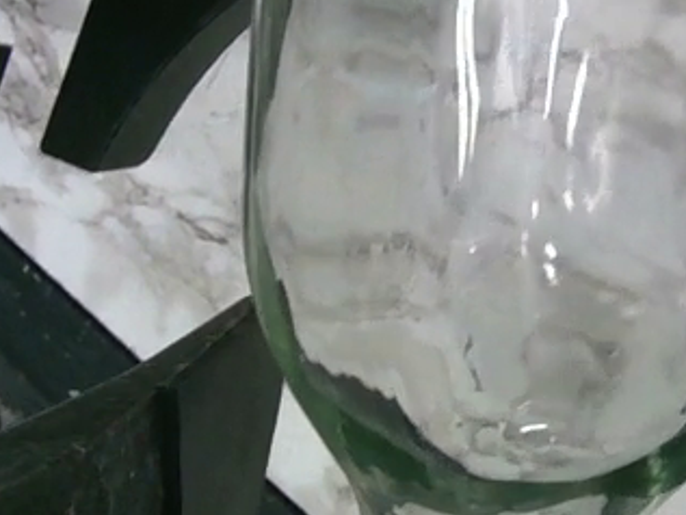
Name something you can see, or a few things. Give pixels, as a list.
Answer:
- bottle (563, 63)

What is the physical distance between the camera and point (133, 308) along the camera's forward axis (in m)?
0.480

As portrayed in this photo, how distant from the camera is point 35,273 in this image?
1.654ft

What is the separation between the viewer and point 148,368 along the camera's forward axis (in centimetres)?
12.0

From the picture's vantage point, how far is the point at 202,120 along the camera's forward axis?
1.531 feet

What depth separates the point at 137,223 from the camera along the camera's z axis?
0.480 m

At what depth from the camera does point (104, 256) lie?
488 millimetres
